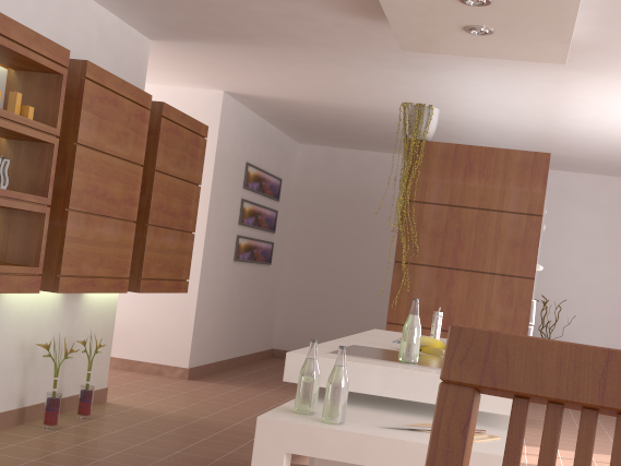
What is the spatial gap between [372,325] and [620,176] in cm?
318

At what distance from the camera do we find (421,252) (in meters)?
6.22

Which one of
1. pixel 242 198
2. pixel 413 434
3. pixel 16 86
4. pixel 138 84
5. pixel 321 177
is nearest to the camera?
pixel 413 434

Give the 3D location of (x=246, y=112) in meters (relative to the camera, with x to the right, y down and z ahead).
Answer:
(-0.60, -1.12, 9.09)

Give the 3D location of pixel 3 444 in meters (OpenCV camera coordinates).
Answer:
(-1.56, 1.08, 4.92)

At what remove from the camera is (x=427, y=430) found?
2904 mm

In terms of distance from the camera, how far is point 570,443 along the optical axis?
7352 millimetres

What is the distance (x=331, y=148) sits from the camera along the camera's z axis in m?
11.2

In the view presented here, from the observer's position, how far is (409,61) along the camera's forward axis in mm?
6309

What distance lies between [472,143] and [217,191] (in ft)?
8.67

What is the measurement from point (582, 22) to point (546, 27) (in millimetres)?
423

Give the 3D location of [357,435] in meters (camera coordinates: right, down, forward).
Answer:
(0.13, 0.58, 2.74)

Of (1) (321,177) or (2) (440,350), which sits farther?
(1) (321,177)

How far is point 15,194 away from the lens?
444 cm

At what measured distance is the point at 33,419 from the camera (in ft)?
18.4

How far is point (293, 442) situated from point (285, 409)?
0.77ft

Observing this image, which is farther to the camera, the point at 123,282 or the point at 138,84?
the point at 138,84

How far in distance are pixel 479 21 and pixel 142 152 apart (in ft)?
7.31

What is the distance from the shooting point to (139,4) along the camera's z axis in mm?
5770

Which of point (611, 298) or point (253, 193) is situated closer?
point (253, 193)

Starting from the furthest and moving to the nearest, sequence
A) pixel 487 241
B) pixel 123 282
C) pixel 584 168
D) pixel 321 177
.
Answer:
1. pixel 321 177
2. pixel 584 168
3. pixel 487 241
4. pixel 123 282

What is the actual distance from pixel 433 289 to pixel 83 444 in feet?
7.82

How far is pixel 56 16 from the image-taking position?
5.39 m
